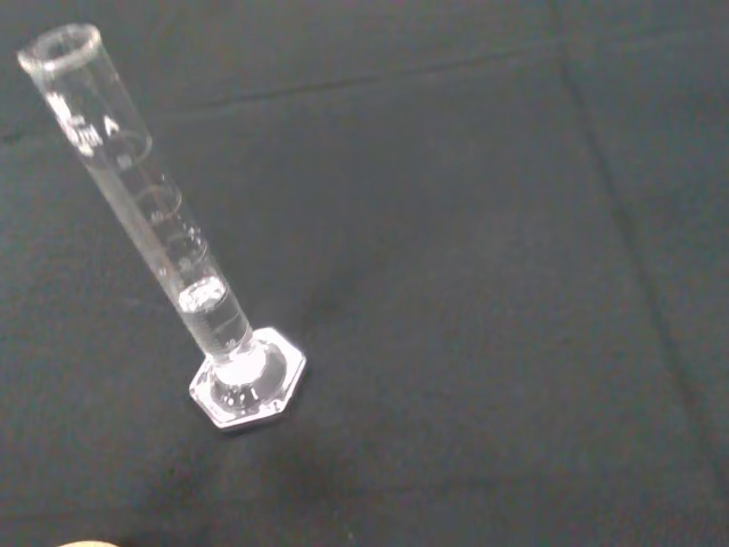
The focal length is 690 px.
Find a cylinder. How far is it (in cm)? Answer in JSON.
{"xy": [70, 67], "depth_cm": 22.8}
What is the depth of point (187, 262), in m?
0.299
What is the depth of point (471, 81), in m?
0.524
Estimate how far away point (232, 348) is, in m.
0.337
